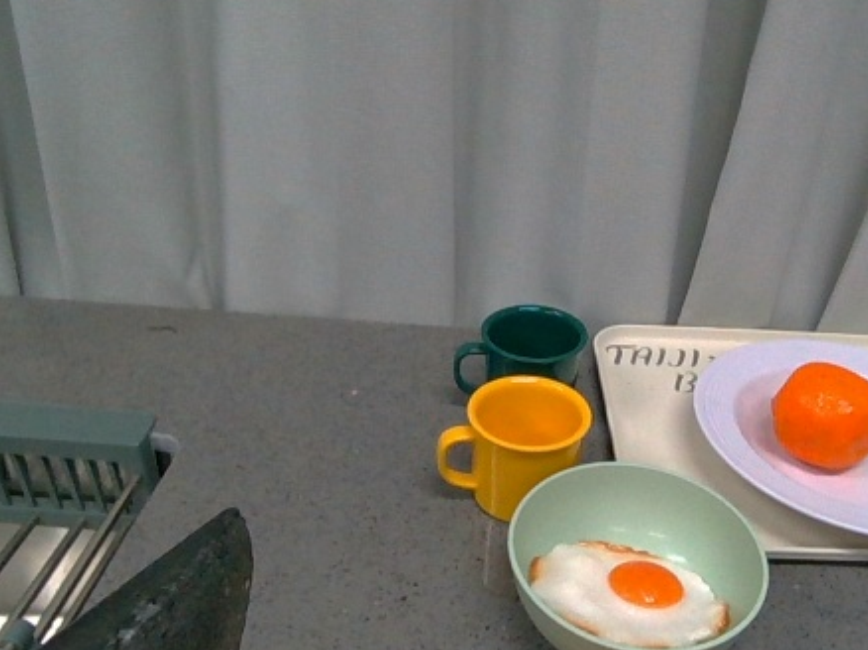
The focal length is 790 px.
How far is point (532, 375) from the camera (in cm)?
51.9
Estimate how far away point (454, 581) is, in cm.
45.9
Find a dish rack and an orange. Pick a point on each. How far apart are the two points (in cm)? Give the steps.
Dish rack: pixel (2, 502), depth ≈ 57.8 cm
Orange: pixel (831, 413), depth ≈ 52.6 cm
Difference across the image ≈ 59.1 cm
Depth difference = 57.8 - 52.6 = 5.2 cm
Straight-line distance = √(difference across the image² + depth difference²) = √(59.1² + 5.2²) = 59.3 cm
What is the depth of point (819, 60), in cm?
56.5
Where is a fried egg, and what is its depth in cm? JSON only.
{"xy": [629, 595], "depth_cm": 42.3}
